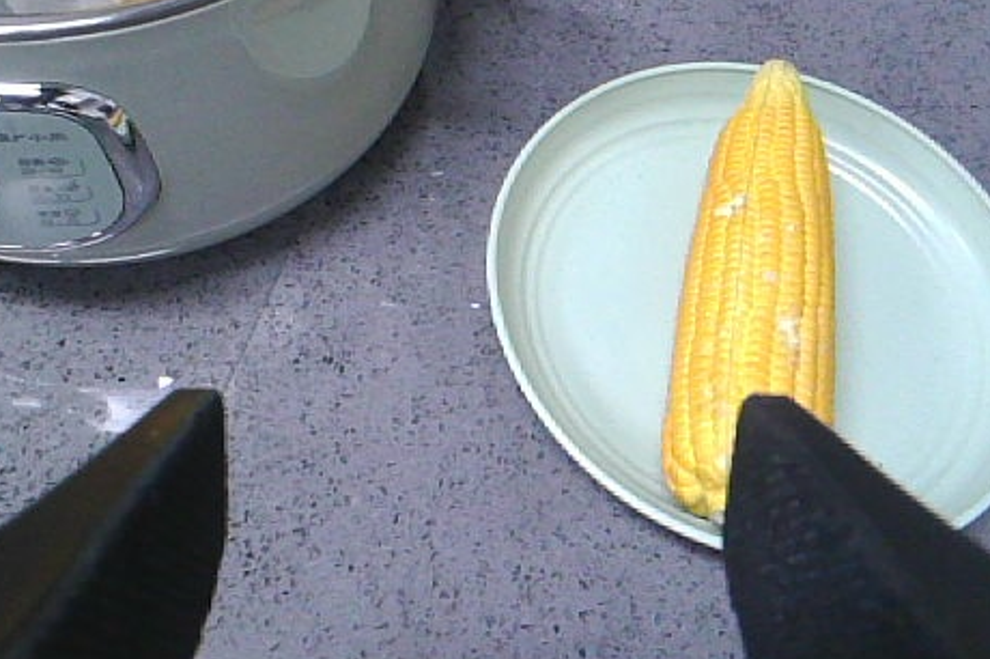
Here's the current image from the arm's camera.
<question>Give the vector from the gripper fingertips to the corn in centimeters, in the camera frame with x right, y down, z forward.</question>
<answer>(8.7, 0.4, 22.4)</answer>
